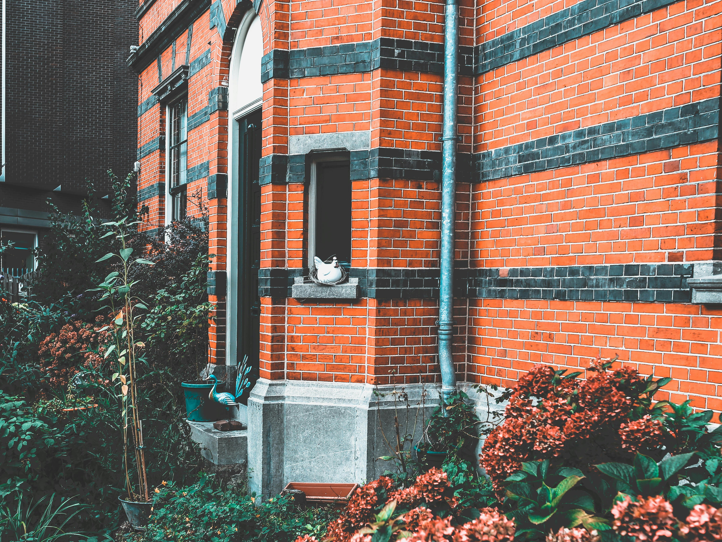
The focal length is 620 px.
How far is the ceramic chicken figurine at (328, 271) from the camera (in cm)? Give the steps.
Edges: (316, 269), (343, 269)
Physical span: about 25.4 cm
Span in pixels = 343 - 316 = 27 px
Distance from the camera = focal length * physical span / span in pixels = 620 * 25.4 / 27 = 583.3 cm
